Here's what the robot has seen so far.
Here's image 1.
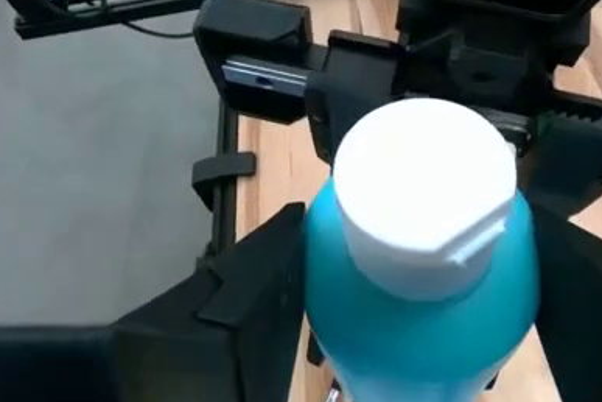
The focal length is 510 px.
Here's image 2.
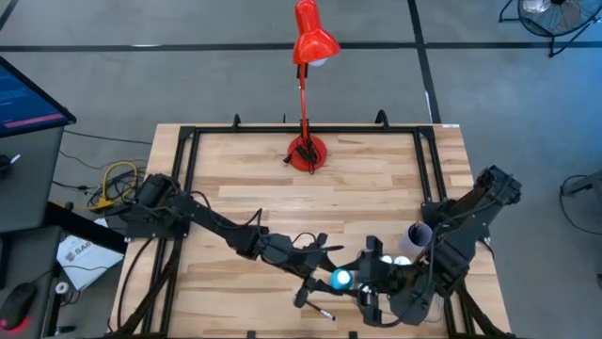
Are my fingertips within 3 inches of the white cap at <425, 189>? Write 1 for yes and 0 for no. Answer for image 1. 1
